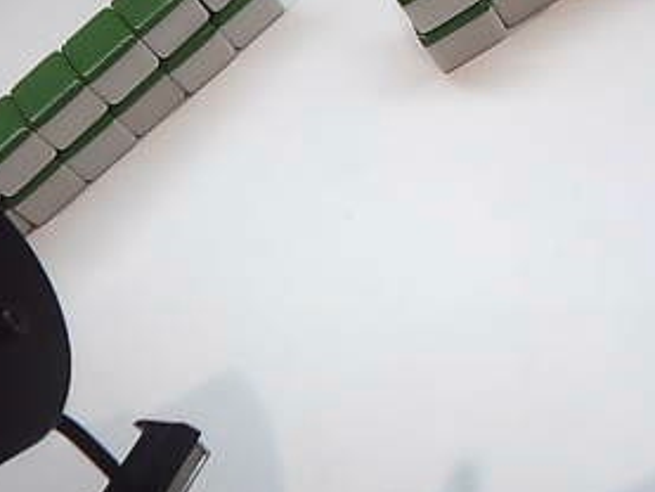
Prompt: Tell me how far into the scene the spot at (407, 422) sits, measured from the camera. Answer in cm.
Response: About 36.0 cm.

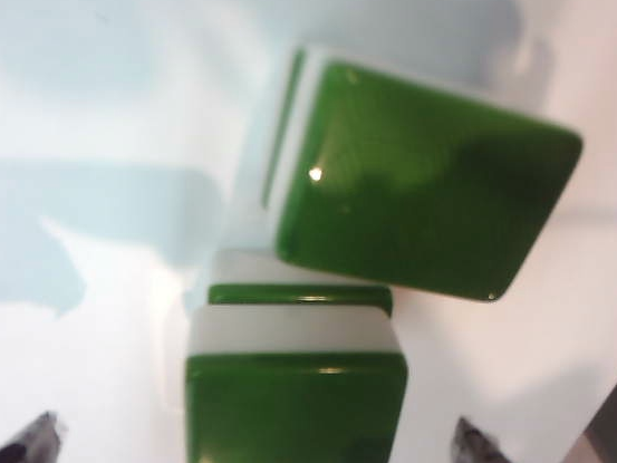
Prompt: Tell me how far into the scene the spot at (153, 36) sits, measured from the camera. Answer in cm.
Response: About 10.4 cm.

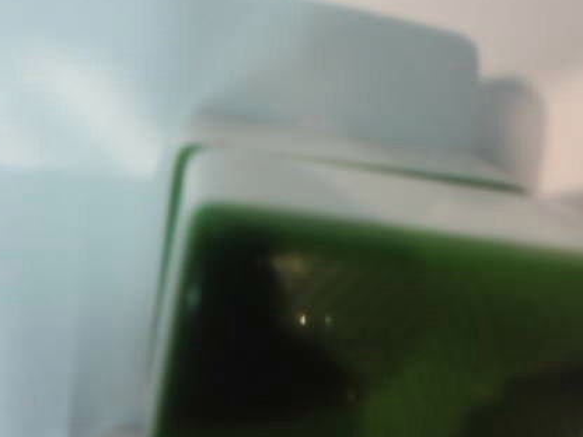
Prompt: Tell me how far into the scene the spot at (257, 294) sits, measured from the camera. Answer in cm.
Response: About 4.8 cm.

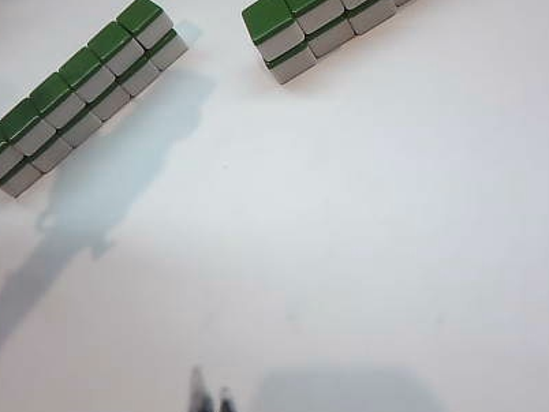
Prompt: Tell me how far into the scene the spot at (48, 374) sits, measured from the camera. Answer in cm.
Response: About 40.5 cm.

